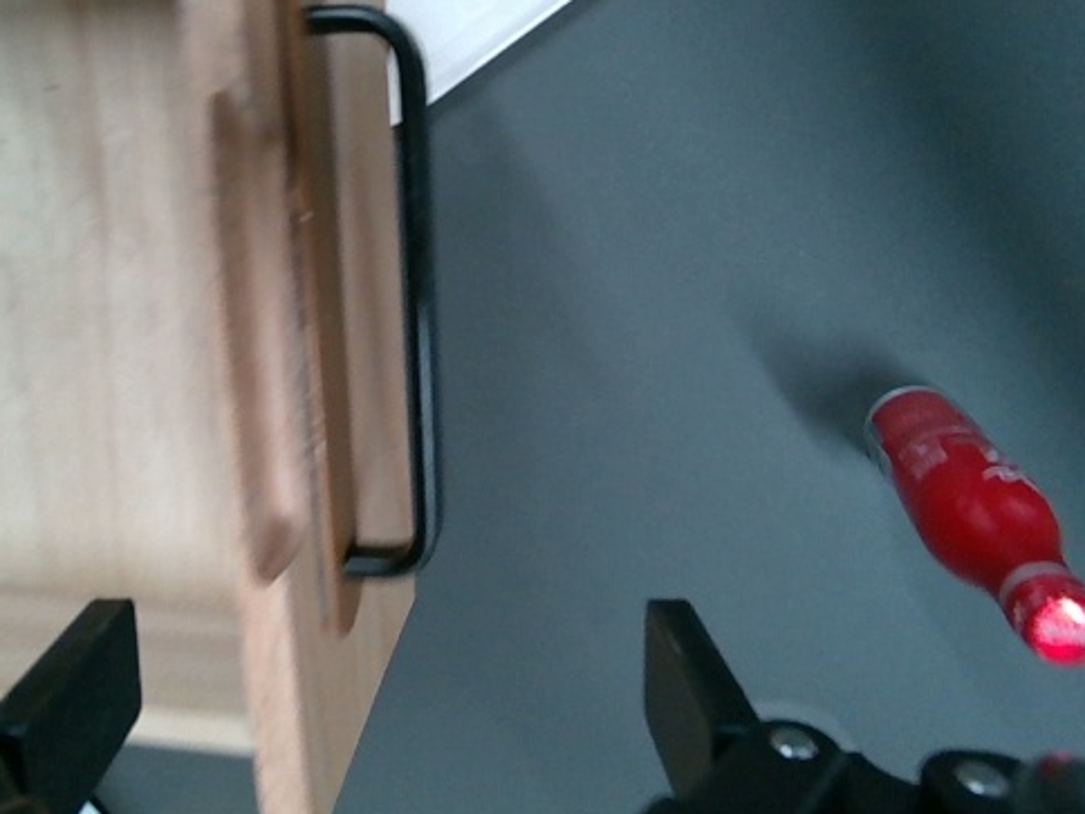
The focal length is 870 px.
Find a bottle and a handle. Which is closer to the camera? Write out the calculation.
Bottle: at (980, 519), depth: about 35.2 cm
Handle: at (413, 294), depth: about 23.8 cm
Compare the depths: 23.8 < 35.2
Closer to the camera: handle
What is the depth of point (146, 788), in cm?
66.4
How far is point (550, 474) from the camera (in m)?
0.527
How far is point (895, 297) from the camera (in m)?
0.460
